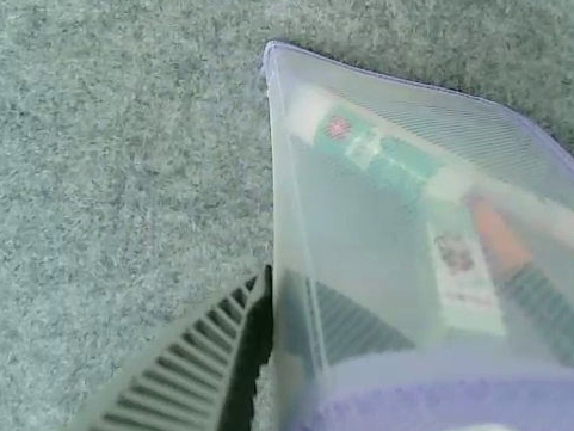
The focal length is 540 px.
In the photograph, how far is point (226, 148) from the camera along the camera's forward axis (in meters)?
0.26

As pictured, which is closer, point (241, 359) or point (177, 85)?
point (241, 359)

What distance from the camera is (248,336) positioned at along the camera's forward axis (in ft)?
0.36

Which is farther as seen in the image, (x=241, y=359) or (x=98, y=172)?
(x=98, y=172)

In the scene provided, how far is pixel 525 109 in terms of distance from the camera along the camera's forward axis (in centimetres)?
26.5

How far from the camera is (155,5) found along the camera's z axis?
25.3 cm

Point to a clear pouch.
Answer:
[417,266]

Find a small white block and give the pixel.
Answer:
(466, 283)

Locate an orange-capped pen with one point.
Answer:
(500, 241)

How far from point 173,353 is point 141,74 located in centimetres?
18.7

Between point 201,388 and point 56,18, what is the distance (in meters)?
0.22

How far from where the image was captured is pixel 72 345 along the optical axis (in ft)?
0.86

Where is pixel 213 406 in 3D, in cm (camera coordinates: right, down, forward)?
(-1.2, 3.1, 8.9)

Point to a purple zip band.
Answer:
(475, 414)

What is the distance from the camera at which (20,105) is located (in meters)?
0.25

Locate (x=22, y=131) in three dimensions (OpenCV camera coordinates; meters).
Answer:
(-0.121, -0.039, 0.255)

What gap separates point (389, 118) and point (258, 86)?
71 mm

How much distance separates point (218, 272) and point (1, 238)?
0.328 feet

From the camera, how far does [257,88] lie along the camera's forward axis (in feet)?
0.85

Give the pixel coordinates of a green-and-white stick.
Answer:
[375, 152]

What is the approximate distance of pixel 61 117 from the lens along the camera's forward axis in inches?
10.04
